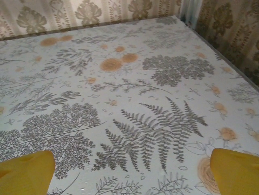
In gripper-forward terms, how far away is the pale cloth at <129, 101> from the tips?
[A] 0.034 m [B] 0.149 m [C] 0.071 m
B

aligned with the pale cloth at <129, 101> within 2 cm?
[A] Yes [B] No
B

